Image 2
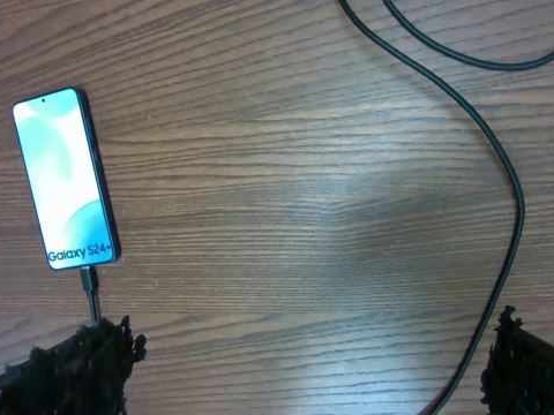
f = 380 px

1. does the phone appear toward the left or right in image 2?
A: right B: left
B
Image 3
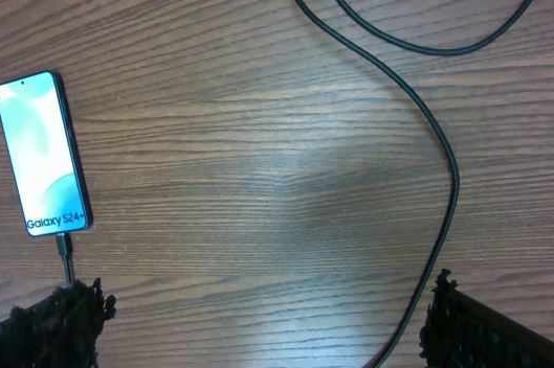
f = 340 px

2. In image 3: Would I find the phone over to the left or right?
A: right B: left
B
